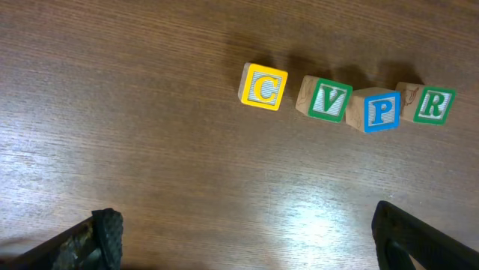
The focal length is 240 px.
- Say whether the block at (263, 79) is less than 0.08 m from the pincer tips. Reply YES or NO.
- NO.
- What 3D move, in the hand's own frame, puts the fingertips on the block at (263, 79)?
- Right: 0.018 m, up: 0.031 m, forward: 0.108 m.
